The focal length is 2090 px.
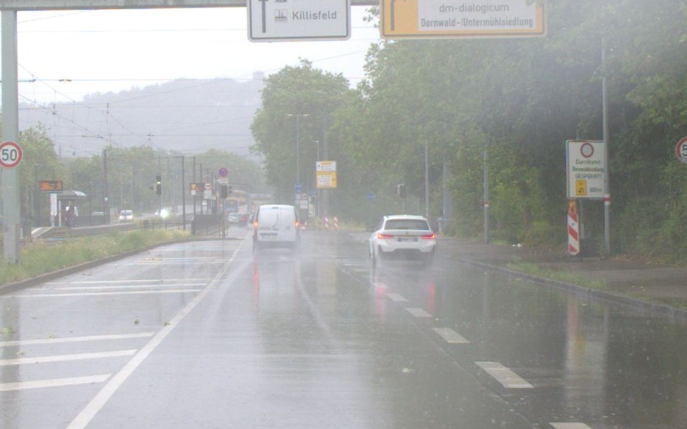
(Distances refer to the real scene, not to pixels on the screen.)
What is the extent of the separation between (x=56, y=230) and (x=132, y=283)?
6.98 ft

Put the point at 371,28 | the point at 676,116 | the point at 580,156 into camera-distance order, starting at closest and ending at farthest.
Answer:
the point at 371,28
the point at 676,116
the point at 580,156

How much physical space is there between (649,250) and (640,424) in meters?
10.5

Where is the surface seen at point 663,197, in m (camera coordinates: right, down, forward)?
(8.65, -0.47, 56.59)

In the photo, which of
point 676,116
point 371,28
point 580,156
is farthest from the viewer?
point 580,156

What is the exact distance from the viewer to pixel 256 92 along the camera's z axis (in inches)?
1816

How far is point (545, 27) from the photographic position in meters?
45.9

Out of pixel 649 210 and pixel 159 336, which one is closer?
pixel 159 336

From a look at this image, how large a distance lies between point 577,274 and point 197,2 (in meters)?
10.4

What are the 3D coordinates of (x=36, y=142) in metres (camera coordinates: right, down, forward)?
(-6.80, -1.59, 46.24)

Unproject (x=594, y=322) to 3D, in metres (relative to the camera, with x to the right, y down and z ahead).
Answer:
(6.77, 2.91, 56.45)

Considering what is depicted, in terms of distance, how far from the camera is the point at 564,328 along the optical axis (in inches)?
1813

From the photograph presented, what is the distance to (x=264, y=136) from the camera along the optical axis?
151 ft

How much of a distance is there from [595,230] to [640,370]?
10.5 m

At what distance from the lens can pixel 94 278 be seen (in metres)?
46.3

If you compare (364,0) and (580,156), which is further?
(580,156)

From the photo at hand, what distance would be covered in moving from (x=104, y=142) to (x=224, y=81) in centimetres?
296

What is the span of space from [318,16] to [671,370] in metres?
10.9

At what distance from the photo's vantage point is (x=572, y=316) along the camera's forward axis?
151ft

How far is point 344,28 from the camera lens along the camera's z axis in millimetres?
45890

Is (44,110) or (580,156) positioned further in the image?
(580,156)

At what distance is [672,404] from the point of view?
45.7 m

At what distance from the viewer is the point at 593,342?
56880mm
